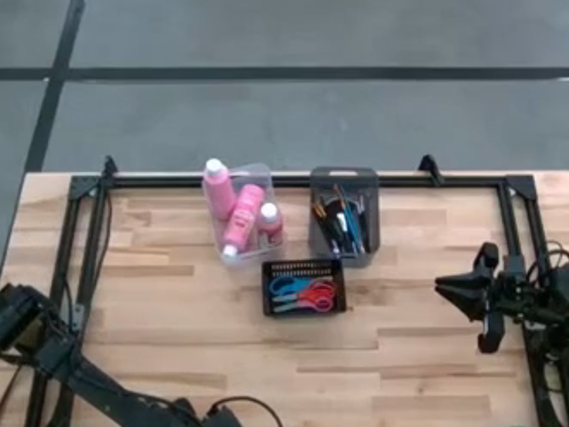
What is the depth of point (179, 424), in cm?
72.2
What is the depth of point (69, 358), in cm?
64.7
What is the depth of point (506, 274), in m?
0.812
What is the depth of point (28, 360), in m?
0.641
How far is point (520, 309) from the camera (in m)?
0.852
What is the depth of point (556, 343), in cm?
91.1
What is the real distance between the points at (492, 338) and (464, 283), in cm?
11.1
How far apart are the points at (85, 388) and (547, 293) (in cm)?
66.5
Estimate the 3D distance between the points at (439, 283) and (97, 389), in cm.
54.1
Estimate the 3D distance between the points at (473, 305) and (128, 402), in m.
0.539
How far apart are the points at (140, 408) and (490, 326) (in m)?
0.505
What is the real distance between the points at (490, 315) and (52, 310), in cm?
60.7
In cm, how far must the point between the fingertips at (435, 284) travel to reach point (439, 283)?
1.0
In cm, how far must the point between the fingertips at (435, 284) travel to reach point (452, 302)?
3.8
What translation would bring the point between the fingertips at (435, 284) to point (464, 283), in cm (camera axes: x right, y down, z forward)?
4.8, -0.3, 0.2
